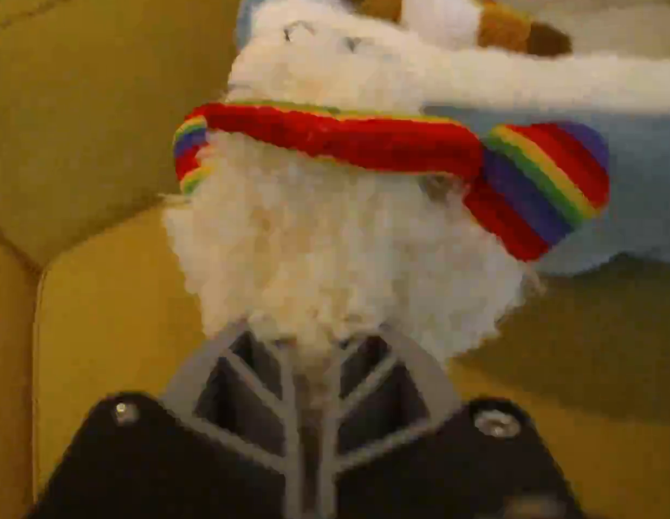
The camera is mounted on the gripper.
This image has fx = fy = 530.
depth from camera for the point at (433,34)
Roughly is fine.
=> 0.34 m
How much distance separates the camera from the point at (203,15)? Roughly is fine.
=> 0.55 m
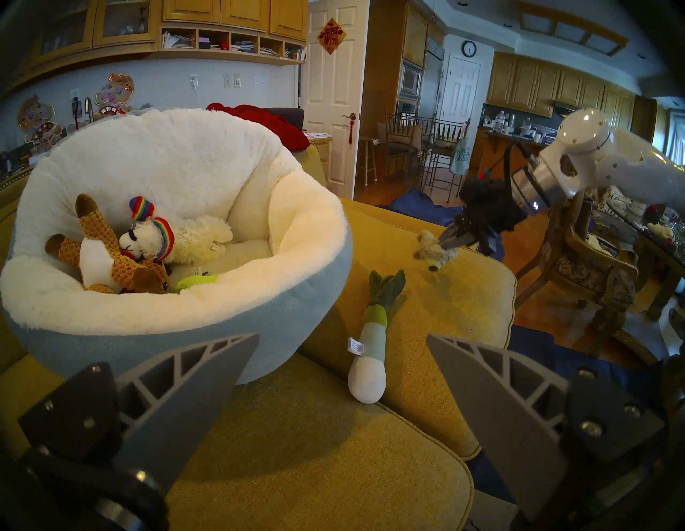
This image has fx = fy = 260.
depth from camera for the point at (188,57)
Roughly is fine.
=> 1.56 m
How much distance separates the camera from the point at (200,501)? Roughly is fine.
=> 0.21 m
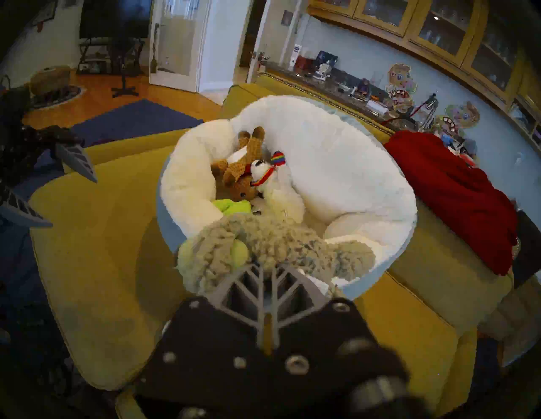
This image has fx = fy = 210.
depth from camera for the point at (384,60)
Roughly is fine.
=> 1.52 m
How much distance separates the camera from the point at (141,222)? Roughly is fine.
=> 0.46 m
